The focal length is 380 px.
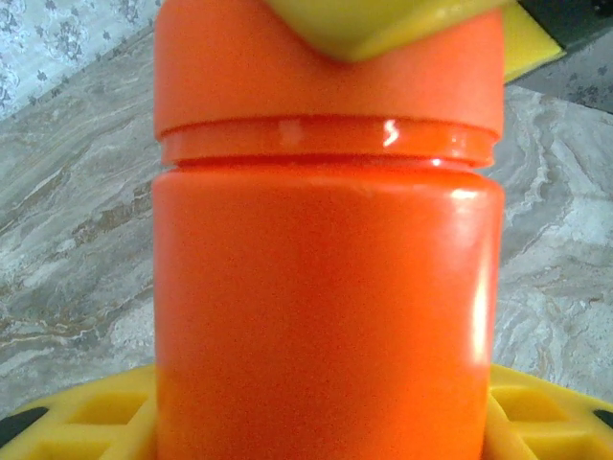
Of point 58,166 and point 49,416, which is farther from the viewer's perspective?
point 58,166

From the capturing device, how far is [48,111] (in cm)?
47.0

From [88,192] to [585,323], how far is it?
501 mm

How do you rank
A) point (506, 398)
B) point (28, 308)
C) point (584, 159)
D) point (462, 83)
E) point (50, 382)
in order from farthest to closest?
point (584, 159) → point (28, 308) → point (50, 382) → point (506, 398) → point (462, 83)

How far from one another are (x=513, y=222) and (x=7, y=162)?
55.9cm

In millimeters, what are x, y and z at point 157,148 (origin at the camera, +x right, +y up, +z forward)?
(-180, 96, 437)

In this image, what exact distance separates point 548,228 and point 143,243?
0.410 m

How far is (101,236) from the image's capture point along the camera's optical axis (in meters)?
0.366

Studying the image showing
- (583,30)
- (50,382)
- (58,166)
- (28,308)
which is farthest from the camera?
(58,166)

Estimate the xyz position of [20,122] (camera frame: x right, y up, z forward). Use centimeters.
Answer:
(-35.7, 13.3, 45.7)

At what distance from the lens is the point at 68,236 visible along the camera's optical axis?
36.5 centimetres

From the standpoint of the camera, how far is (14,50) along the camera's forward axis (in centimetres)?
44.7

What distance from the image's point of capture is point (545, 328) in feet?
1.069

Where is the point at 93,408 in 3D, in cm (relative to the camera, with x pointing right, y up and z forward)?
(-3.9, -3.2, 6.6)

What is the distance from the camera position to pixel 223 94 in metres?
0.047

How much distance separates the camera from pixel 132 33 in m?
0.582

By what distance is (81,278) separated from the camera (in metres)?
0.340

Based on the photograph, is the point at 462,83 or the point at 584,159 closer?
the point at 462,83

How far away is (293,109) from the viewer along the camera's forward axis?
0.044 metres

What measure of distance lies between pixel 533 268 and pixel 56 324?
0.434 metres

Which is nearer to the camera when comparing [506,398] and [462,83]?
[462,83]

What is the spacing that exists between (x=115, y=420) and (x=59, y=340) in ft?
0.981

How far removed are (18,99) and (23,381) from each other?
0.367 m
